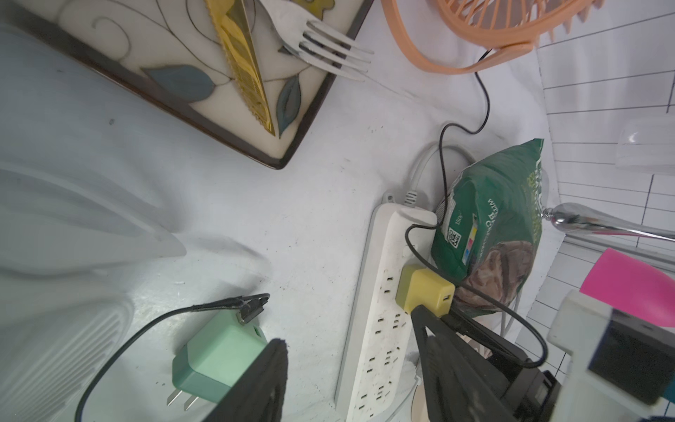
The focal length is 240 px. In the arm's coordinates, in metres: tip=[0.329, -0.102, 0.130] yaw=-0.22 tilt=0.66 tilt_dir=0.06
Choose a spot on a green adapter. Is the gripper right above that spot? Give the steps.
Green adapter: at (219, 351)
Going straight down, the gripper lands at: (255, 244)
Error right in the image ≈ -0.037 m
Error up in the image ≈ -0.054 m
Image right, in the arm's axes = (cos(yaw), sin(yaw)) = (cos(-0.22), sin(-0.22)) = (0.976, -0.218)
Image up, in the arm's axes = (-sin(yaw), cos(yaw)) = (0.218, 0.976)
Move = error right · image right + error up · image up = -0.037 · (0.976, -0.218) + (-0.054) · (0.218, 0.976) = (-0.048, -0.045) m
New position = tip + move = (0.329, -0.102) + (-0.048, -0.045) = (0.281, -0.147) m
Distance to move = √((-0.048)² + (-0.045)²) = 0.066 m
Lined up (within 0.02 m)? 0.066 ≥ 0.02, so no
